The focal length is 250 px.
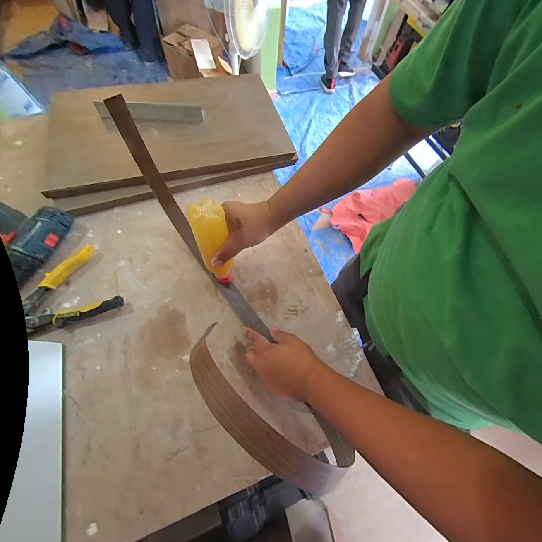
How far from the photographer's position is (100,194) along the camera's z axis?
0.539 m

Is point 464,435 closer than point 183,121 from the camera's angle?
Yes

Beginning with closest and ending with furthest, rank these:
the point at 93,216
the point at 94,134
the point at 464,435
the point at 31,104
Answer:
1. the point at 464,435
2. the point at 93,216
3. the point at 94,134
4. the point at 31,104

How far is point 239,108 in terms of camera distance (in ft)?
2.147

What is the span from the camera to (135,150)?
43.3 cm

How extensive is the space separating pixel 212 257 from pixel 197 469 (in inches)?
12.13

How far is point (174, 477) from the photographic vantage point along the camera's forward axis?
35.8 centimetres

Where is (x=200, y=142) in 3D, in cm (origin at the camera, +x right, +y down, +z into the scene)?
(-16.7, -30.5, 60.2)

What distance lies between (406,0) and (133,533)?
63.12 inches

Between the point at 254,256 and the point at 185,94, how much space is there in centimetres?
48.4

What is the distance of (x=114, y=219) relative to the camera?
1.766ft

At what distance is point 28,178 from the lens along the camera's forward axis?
1.911 feet

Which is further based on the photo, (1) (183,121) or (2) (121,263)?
(1) (183,121)

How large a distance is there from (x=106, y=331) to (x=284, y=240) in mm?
372

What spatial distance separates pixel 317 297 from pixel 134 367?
342 millimetres

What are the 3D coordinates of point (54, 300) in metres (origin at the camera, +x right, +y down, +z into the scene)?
(-0.389, 0.053, 0.455)

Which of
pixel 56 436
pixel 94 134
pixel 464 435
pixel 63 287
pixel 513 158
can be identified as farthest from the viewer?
pixel 94 134

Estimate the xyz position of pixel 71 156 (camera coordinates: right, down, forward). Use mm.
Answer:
(-449, -258, 569)

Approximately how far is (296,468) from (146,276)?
1.346 ft

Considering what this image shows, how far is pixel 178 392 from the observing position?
1.331 ft

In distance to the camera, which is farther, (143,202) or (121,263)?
(143,202)

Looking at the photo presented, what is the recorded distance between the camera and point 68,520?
0.335 m

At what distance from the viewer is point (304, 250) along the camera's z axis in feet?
1.762
